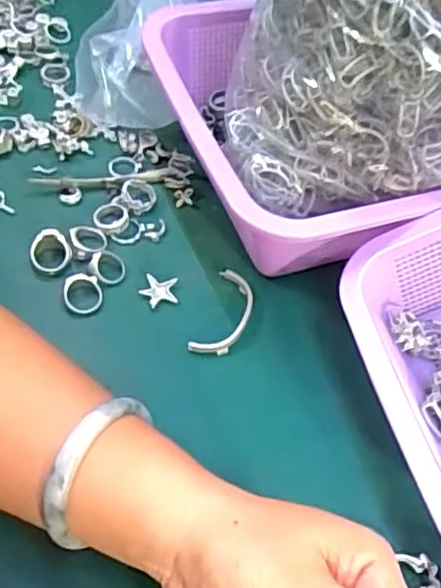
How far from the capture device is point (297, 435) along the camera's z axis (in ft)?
1.181

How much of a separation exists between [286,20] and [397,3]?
0.285ft

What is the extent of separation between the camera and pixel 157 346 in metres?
0.377

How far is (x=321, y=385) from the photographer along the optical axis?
376 mm

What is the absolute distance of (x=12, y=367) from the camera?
284 millimetres

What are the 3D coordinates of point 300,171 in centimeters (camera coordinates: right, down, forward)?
(4.8, -7.2, 37.9)

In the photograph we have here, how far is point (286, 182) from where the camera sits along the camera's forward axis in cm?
38.1

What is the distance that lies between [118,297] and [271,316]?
0.317 feet

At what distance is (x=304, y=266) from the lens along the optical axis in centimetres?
41.1

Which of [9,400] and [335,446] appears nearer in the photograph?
[9,400]

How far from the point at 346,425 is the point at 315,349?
0.171ft

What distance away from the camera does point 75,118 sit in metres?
0.477

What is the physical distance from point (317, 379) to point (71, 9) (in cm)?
39.1

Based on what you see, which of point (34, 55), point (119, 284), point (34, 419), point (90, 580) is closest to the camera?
point (34, 419)

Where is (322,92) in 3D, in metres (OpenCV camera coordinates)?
(0.054, -0.106, 0.341)

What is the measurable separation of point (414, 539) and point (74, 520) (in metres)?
0.177

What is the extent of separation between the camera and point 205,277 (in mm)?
413

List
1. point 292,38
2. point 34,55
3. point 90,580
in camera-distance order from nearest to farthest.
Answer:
point 90,580 → point 292,38 → point 34,55

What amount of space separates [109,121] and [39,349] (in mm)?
239

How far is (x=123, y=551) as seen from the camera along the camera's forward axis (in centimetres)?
25.3

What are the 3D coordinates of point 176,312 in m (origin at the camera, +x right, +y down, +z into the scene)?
(-0.027, 0.012, 0.395)

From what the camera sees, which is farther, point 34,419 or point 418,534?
point 418,534

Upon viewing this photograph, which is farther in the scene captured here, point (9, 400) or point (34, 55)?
point (34, 55)
